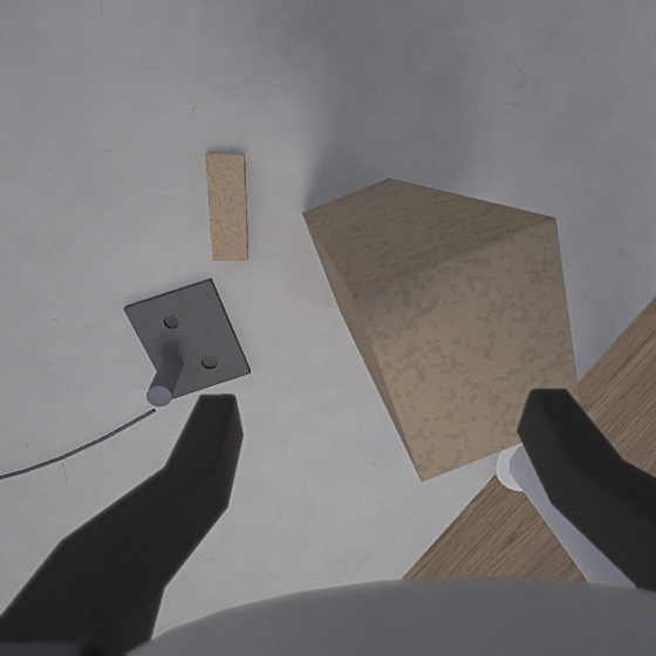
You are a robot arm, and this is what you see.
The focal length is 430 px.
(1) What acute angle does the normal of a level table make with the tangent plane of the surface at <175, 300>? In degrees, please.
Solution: around 89°
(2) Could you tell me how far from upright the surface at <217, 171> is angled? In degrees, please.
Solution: around 90°
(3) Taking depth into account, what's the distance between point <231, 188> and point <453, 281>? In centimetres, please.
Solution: around 22 centimeters
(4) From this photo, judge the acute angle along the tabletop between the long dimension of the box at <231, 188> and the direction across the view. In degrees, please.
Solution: around 88°
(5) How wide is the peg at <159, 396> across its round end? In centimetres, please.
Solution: around 2 centimeters
